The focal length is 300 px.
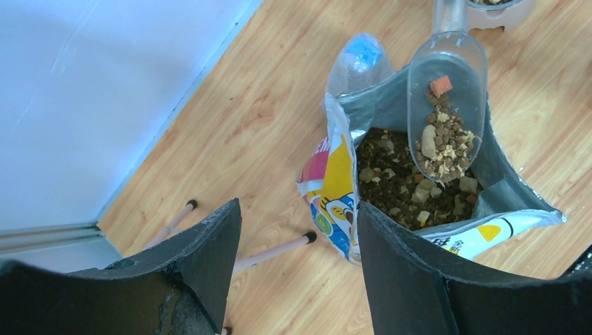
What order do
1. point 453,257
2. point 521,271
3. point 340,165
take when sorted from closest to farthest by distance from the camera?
point 453,257
point 340,165
point 521,271

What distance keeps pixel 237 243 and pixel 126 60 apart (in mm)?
501

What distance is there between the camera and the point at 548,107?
18.49 inches

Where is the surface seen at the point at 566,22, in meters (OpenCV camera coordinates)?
(0.419, -0.234, 0.473)

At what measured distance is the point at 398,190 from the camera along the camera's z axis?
424 millimetres

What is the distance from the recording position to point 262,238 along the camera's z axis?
0.573 metres

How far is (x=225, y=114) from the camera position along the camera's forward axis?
0.615 meters

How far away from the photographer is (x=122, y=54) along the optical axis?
1.610 feet

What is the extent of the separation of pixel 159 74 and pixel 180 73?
0.047m

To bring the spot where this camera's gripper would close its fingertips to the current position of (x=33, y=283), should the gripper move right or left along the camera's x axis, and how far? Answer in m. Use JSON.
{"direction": "left", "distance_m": 0.031}

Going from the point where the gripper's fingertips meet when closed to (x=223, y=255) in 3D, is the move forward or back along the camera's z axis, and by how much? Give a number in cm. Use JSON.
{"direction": "back", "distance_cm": 3.7}

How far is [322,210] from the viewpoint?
14.65 inches

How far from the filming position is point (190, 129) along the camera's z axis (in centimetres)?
63.2

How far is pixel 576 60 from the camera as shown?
466 mm

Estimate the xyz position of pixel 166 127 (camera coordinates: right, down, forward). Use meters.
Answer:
(-0.291, -0.093, 0.649)

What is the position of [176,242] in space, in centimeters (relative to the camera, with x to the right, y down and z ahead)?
(-3.8, 2.2, 9.1)

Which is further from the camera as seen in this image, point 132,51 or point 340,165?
point 132,51

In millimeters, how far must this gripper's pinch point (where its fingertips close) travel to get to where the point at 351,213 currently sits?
197

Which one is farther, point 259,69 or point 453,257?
point 259,69

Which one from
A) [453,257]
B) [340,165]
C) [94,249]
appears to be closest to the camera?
[453,257]

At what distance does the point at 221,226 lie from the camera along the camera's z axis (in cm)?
11.0

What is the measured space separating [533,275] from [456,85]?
38.0cm

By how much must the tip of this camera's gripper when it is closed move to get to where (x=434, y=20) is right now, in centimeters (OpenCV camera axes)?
(10.6, -13.5, 8.6)

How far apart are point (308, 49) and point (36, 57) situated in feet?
1.373

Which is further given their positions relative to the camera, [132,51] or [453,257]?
[132,51]

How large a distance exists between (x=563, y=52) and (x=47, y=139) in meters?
0.838

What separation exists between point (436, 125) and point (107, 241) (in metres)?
0.711
